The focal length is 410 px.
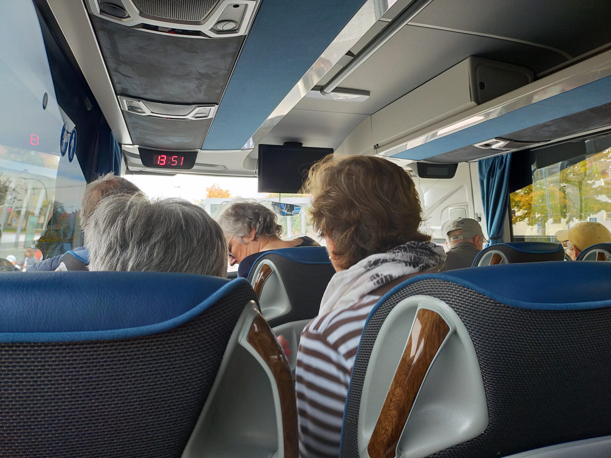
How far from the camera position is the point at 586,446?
0.68m

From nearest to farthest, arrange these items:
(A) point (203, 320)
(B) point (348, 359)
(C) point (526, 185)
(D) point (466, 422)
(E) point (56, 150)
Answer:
1. (A) point (203, 320)
2. (D) point (466, 422)
3. (B) point (348, 359)
4. (E) point (56, 150)
5. (C) point (526, 185)

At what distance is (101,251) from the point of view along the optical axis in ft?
3.41

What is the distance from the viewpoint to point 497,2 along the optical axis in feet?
8.29

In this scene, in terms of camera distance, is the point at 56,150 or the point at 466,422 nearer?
the point at 466,422

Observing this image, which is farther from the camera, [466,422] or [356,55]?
[356,55]

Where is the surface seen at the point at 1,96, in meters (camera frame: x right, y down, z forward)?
(-1.54, -0.68, 2.09)

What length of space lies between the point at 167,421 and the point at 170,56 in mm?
2180

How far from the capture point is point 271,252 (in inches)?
73.2

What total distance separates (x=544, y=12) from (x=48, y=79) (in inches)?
130

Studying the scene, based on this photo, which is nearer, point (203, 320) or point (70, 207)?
point (203, 320)

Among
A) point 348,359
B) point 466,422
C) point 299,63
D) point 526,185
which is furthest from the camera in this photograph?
point 526,185

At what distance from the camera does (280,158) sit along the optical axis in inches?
205

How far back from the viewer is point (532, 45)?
3105 millimetres

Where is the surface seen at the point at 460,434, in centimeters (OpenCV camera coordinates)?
(24, 32, 64)

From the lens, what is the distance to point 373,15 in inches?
74.5

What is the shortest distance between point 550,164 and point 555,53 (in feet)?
7.07

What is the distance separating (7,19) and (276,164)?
3.30 metres

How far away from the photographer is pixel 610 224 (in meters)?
4.30

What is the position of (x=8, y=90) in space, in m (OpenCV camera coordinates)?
(-1.54, -0.72, 2.14)

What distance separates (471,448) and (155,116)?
332cm

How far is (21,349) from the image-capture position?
483 millimetres

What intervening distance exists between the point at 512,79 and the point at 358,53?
4.33 feet
